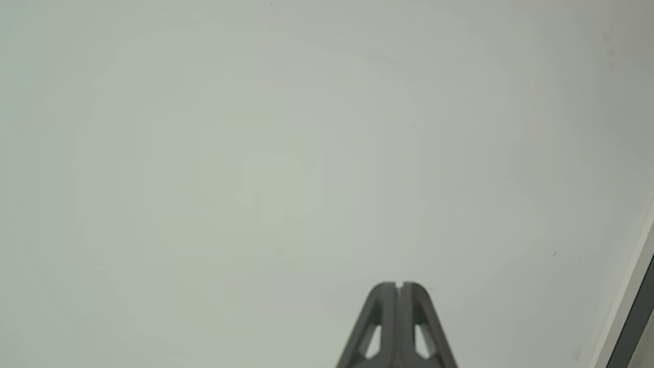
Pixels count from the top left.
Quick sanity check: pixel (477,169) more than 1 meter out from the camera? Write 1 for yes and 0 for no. 0
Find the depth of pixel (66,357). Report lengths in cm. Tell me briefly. The estimated depth of pixel (66,357) from the camera is 79.9 centimeters.
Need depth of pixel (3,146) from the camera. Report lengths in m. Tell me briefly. Pixel (3,146) is at a depth of 0.675 meters.
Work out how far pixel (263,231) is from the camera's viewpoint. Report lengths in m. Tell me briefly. The depth of pixel (263,231) is 0.691 meters.
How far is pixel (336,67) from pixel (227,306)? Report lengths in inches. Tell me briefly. The Euclidean distance from pixel (336,67) to pixel (227,306) measures 15.5 inches.
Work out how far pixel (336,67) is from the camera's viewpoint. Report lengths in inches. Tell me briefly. The camera is separated from pixel (336,67) by 23.8 inches.
